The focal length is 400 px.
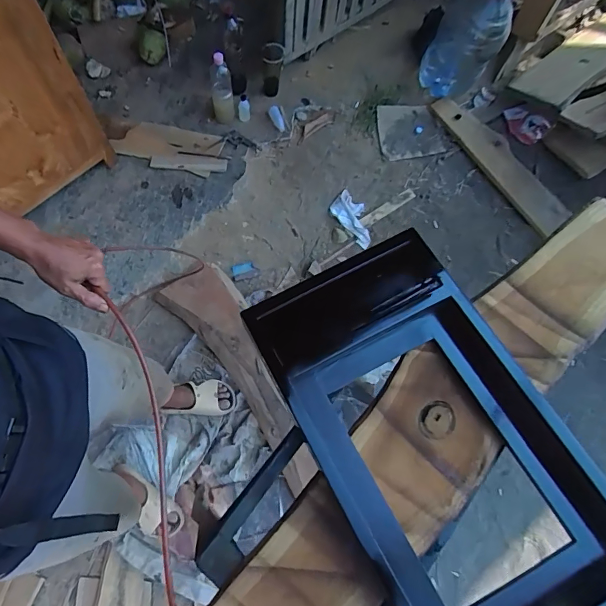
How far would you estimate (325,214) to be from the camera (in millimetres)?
1509

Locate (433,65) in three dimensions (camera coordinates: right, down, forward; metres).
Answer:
(0.479, -0.908, 1.616)

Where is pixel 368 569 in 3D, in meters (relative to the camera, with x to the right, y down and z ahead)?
(0.079, 0.341, 0.532)

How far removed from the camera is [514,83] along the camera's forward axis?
1575 mm

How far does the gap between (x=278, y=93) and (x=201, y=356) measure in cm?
104.9

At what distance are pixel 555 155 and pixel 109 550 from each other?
198.9 centimetres

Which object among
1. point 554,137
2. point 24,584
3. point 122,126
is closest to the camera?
point 24,584

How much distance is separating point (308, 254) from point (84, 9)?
1305 mm

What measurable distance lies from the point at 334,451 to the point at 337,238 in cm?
107.0

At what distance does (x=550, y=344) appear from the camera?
64.9 centimetres

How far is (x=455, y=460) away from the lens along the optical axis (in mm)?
584

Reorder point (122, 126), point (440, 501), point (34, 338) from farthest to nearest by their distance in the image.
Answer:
point (122, 126) → point (440, 501) → point (34, 338)

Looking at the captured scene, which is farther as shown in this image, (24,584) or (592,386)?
(592,386)

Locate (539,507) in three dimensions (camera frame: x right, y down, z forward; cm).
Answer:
(66.5, 58.6, 126.1)

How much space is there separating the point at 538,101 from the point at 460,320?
53.29 inches

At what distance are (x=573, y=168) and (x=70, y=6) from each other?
199.1 cm

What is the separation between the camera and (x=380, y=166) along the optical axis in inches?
62.02

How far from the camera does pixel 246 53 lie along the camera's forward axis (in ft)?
4.85

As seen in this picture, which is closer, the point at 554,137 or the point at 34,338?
the point at 34,338

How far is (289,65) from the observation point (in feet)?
4.75

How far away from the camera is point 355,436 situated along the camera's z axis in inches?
22.91

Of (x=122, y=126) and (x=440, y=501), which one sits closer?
(x=440, y=501)

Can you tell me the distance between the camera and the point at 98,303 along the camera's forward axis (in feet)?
1.80
